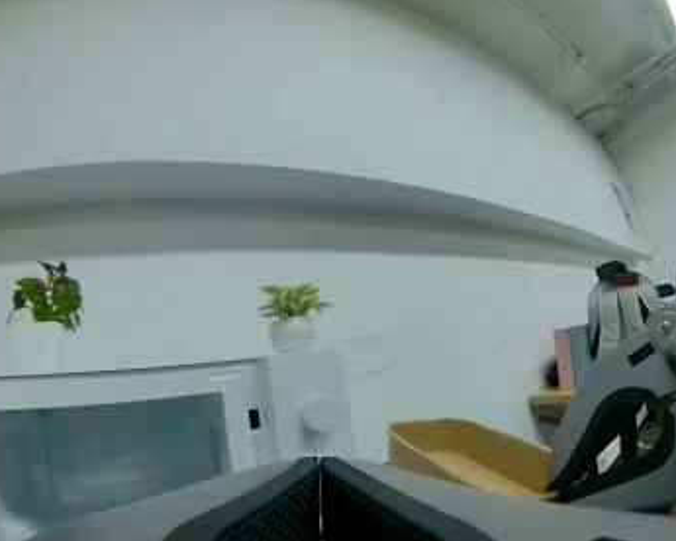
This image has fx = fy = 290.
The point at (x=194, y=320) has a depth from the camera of 26 inches.
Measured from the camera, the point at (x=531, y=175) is 53 inches away.
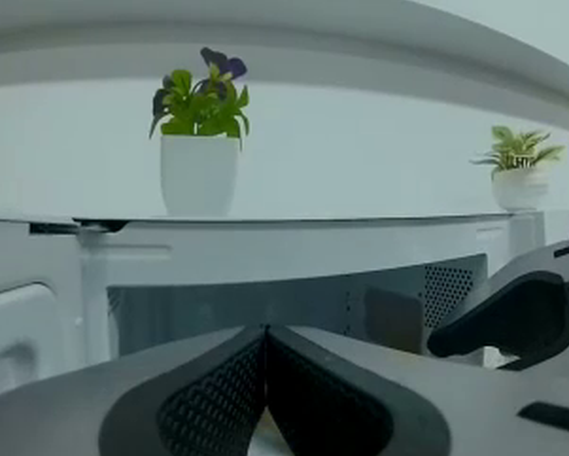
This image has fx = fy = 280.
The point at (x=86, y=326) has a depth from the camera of 5 inches.
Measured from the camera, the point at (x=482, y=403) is 2 inches away.
